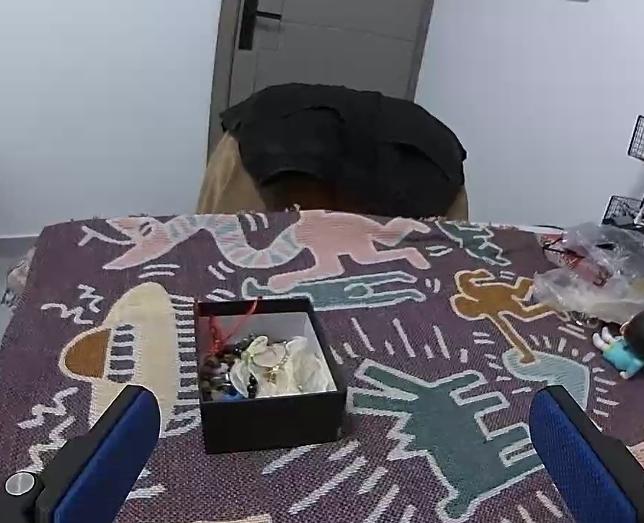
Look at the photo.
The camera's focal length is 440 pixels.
closest to cam between the spot at 230,202 and the spot at 392,317?
1: the spot at 230,202
2: the spot at 392,317
2
What's the 3D distance the spot at 84,338 to the spot at 230,202?
1: 0.104 meters
2: 0.266 meters
3: 0.425 meters
4: 0.166 meters
3
Say the depth of the spot at 84,338.
1: 0.378 meters
2: 0.227 meters
3: 0.630 meters
1
Can you tell how far the spot at 319,19 is from the camera?
1: 0.742 meters
2: 1.587 meters
3: 1.085 meters
4: 0.507 meters
2
From the camera, how far is the spot at 425,408?
1: 0.244 meters
2: 0.371 meters
3: 0.862 meters
4: 0.566 meters
2
From where this photo was taken, how far away is the spot at 439,41?
1: 0.893 meters
2: 1.648 meters
2
For this image, determine the depth of the spot at 166,436.
1: 0.190 meters
2: 0.117 meters
3: 0.307 meters
4: 0.073 meters
3
